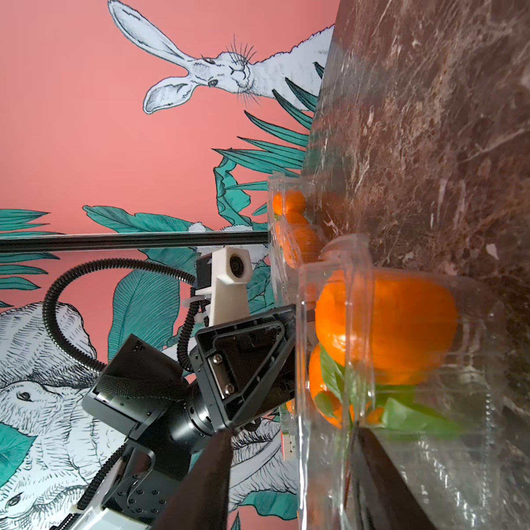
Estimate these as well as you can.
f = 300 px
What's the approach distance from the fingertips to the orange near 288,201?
44.5 centimetres.
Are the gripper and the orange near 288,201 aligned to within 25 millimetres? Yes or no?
No.
